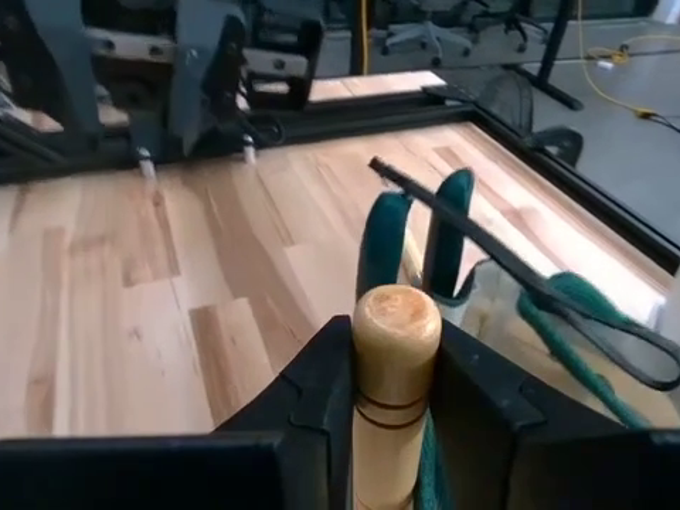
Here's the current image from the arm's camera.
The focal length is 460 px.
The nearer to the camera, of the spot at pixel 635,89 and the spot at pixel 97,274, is the spot at pixel 97,274.
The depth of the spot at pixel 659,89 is 3.1 m.
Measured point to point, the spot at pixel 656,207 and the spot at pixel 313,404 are 2.5 m apart.
